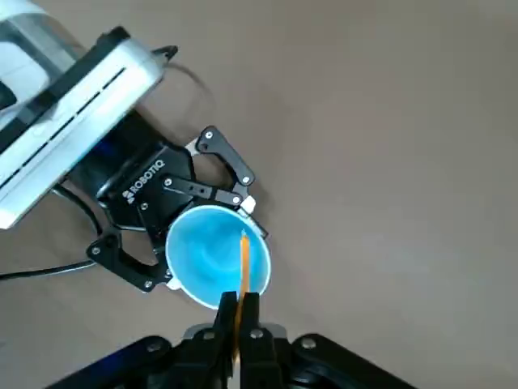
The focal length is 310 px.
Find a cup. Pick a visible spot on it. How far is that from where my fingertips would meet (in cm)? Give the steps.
Where the fingertips would meet: at (242, 305), depth ≈ 15.6 cm
Cup: at (204, 235), depth ≈ 28.3 cm
Forward = object depth - fingertip depth = 28.3 - 15.6 = 12.7 cm
Right of the fingertips ≈ -4.2 cm
Down from the fingertips ≈ -1.9 cm
Straight-line distance = √(forward² + right² + down²) = √(12.7² + (-4.2)² + (-1.9)²) = 13.5 cm
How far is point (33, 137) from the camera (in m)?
0.146
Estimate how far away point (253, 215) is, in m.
0.317
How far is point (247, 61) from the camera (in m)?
0.318
